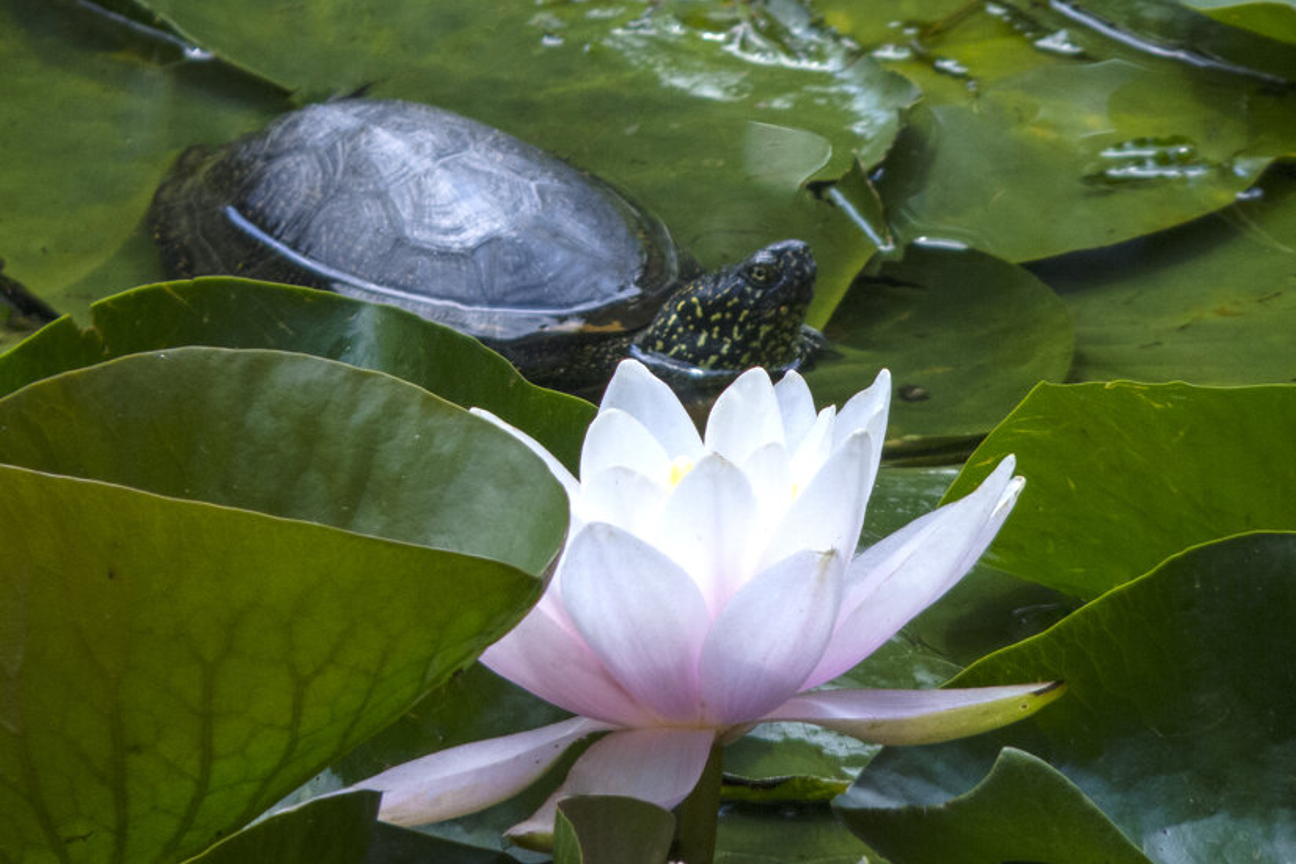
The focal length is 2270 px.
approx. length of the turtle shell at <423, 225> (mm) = 158
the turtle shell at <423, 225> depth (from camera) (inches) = 27.0
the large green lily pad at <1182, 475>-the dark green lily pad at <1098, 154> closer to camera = large green lily pad
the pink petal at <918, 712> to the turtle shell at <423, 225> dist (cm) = 36.4
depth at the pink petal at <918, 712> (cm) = 36.8
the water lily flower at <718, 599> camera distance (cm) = 36.2
